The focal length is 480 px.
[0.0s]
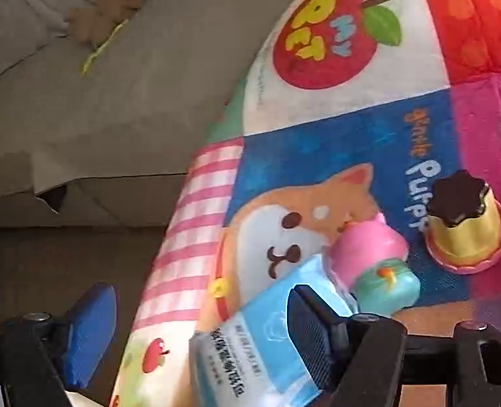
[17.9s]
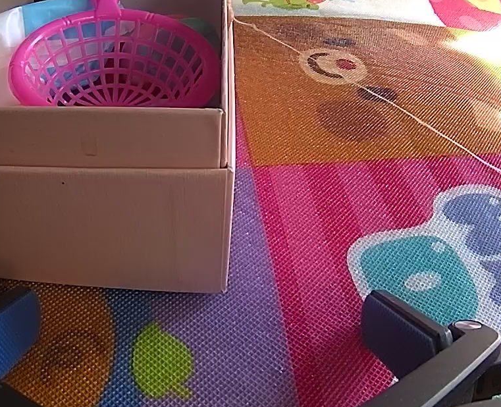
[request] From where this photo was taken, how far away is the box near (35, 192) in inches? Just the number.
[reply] 5.1
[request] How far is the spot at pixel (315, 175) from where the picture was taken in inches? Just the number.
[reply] 8.5
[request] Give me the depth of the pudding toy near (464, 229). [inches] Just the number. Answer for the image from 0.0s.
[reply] 10.3
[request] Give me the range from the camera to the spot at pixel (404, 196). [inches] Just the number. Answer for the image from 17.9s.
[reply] 8.2
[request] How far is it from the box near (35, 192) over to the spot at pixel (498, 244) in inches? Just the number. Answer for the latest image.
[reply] 6.9
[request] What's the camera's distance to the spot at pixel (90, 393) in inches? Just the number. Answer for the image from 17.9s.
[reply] 5.2
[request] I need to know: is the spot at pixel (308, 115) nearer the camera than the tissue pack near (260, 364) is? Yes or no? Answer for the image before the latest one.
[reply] no
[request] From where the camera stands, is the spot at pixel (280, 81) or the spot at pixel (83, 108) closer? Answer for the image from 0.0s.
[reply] spot at pixel (280, 81)
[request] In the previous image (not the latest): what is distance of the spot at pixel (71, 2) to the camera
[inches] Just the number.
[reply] 59.4
